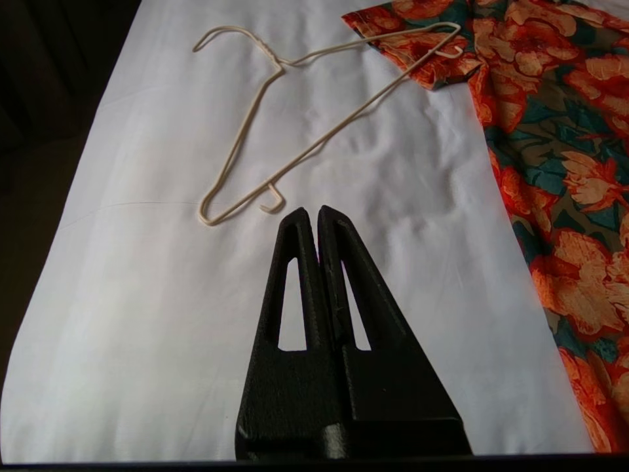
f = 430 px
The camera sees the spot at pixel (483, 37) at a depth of 53 centimetres.
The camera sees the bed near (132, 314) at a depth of 29 centimetres.
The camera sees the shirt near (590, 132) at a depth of 43 centimetres.
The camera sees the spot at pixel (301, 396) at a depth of 7 centimetres.
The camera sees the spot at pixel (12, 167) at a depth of 118 centimetres.
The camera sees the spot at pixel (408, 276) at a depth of 33 centimetres.
